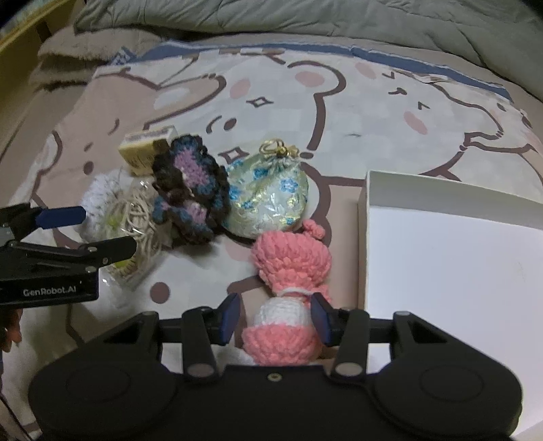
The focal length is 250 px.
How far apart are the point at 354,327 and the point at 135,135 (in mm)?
287

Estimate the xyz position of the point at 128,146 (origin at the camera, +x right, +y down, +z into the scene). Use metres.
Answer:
(-0.167, -0.100, 0.236)

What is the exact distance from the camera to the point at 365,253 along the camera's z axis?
17.4cm

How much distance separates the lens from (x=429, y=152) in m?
0.27

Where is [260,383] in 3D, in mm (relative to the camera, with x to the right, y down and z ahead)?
(-4, 35, 52)

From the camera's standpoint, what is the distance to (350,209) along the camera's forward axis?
23.8cm

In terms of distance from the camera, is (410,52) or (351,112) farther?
(410,52)

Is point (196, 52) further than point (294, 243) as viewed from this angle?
Yes

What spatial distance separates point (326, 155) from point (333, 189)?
4.7 cm

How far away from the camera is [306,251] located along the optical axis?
17.7 cm

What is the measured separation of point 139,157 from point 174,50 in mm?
332

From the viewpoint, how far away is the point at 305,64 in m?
0.34

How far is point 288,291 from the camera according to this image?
172 mm

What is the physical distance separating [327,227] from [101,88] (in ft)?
1.68

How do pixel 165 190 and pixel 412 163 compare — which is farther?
pixel 412 163

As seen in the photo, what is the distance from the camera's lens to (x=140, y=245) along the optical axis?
0.20 meters

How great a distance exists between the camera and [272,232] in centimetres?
18.6
